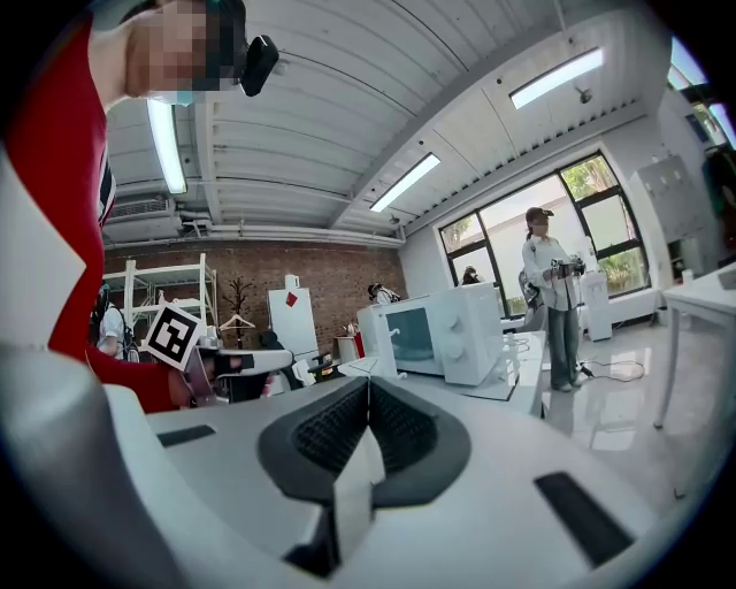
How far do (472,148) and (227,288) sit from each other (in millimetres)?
3870

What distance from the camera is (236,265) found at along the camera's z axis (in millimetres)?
2190

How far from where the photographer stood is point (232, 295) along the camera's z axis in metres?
2.09

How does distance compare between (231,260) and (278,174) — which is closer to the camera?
(278,174)

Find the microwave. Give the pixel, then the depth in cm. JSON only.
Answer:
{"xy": [442, 335], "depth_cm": 40.0}

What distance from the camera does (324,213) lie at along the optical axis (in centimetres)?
274.3

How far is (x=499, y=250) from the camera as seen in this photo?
8.424 ft

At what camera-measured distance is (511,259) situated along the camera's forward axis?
2440 millimetres

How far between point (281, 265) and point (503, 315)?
387.1cm

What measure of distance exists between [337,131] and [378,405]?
7.174 feet

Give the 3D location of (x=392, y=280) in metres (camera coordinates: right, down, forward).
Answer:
(0.523, -0.282, 3.779)

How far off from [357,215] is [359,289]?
1.38 metres

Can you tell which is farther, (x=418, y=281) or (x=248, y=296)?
(x=418, y=281)

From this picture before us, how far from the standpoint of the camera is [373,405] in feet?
0.32

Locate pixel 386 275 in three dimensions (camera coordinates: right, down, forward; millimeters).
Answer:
(390, -376, 3715)

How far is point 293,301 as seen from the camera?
6.675 feet

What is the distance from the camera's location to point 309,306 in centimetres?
214.5
